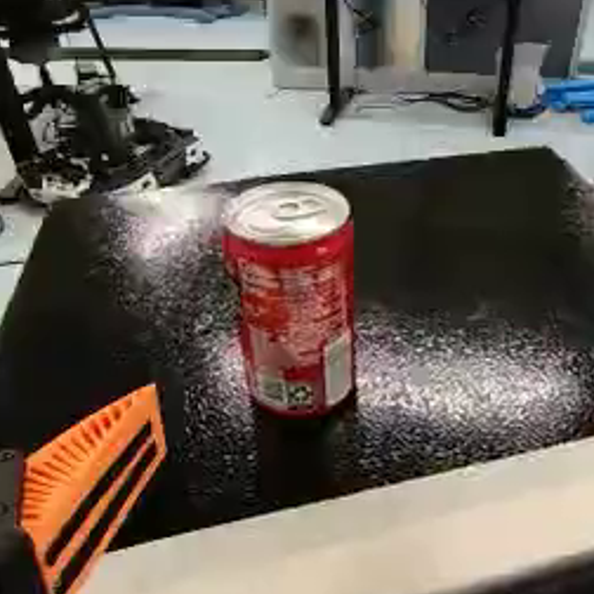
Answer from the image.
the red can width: 5.1 cm.
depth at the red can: 24.9 cm.
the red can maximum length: 11.5 cm.
